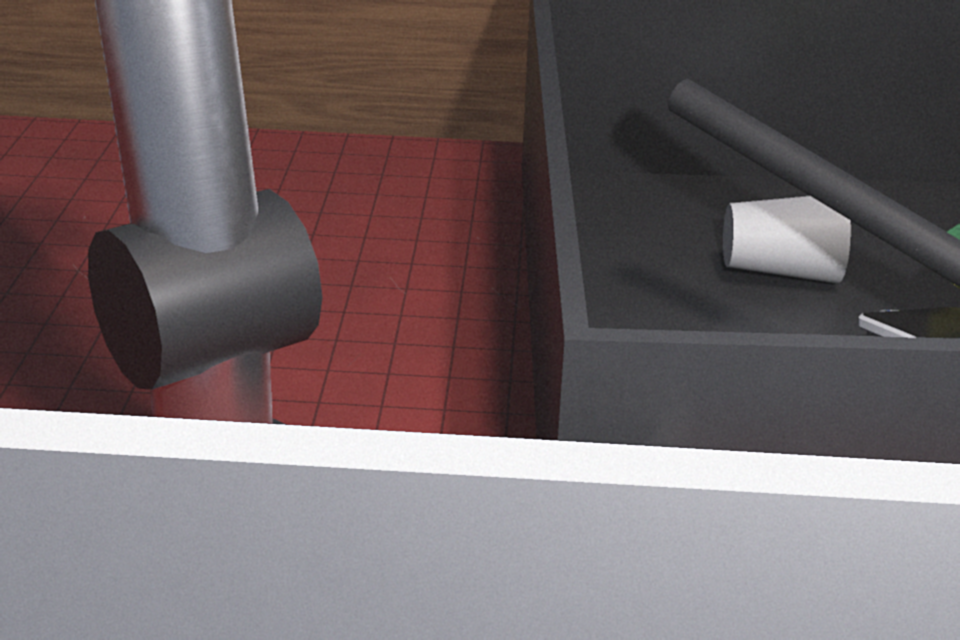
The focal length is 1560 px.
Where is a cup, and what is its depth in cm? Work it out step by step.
Position in the image: (787, 238)
Endpoints: (724, 225), (849, 243)
Span in the image = √((849 − 724)² + (243 − 225)²) = 126 px
Real span ≈ 9.1 cm
Distance from the camera = focal length × real span ÷ span in the image = 1560 × 9.1 ÷ 126 = 112.7 cm
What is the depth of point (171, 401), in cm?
83.8
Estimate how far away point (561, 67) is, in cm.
130.1
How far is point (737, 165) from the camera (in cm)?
134.4
